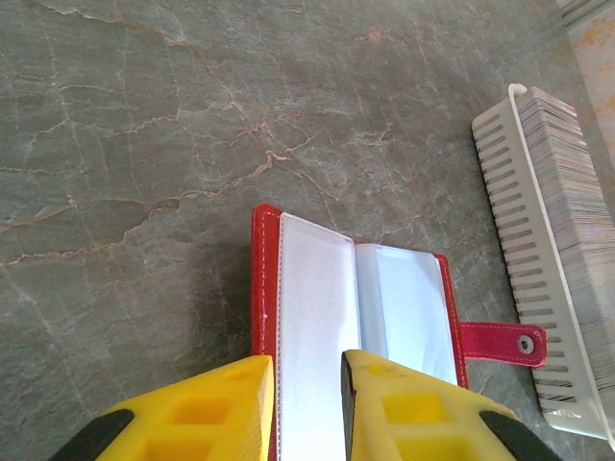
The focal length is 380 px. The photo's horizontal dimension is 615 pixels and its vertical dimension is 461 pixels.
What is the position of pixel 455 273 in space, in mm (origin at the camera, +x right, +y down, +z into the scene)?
(102, 28, 252)

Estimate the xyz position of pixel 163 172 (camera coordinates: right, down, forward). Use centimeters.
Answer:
(-5.5, -2.4, 15.0)

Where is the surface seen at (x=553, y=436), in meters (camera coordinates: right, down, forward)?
(0.181, 0.149, 0.272)

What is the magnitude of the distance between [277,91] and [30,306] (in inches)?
5.79

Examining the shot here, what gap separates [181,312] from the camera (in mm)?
140

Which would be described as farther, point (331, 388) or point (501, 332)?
point (501, 332)

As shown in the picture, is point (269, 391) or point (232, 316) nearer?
point (269, 391)

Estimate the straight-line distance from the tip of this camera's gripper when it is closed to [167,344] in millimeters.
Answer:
64

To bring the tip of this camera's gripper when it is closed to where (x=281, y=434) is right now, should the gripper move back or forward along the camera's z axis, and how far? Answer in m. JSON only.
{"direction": "forward", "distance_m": 0.024}

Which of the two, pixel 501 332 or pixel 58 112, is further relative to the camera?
pixel 501 332

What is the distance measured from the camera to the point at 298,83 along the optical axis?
0.21 metres

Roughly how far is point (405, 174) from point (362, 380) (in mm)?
195

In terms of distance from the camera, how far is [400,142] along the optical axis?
10.06 inches

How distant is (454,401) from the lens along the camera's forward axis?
0.07 metres

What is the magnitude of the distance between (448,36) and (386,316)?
29.6 cm

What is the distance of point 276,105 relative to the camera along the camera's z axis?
19.7cm

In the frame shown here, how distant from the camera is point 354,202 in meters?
0.21

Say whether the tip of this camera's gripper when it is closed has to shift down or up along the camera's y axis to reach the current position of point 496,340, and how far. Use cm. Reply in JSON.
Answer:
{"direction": "down", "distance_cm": 2.7}

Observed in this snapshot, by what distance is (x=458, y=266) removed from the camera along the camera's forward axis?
10.15 inches

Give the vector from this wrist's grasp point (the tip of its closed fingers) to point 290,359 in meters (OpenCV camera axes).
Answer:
(-0.005, 0.009, 0.035)

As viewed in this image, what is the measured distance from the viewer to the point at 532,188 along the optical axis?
0.27 metres

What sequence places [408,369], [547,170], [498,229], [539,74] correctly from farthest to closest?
[539,74] > [498,229] > [547,170] > [408,369]

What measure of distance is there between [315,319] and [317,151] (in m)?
0.10

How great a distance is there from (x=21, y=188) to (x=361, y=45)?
8.79 inches

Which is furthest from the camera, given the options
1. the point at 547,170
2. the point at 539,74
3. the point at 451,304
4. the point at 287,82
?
the point at 539,74

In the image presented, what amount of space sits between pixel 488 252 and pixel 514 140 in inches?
3.47

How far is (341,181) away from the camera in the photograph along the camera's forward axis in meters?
0.21
